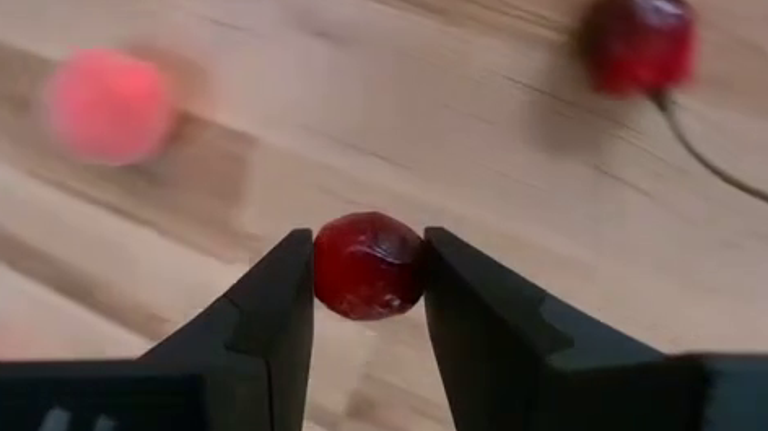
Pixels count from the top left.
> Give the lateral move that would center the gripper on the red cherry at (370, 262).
left: 0.002m
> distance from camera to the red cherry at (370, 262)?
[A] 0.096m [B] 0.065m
[A]
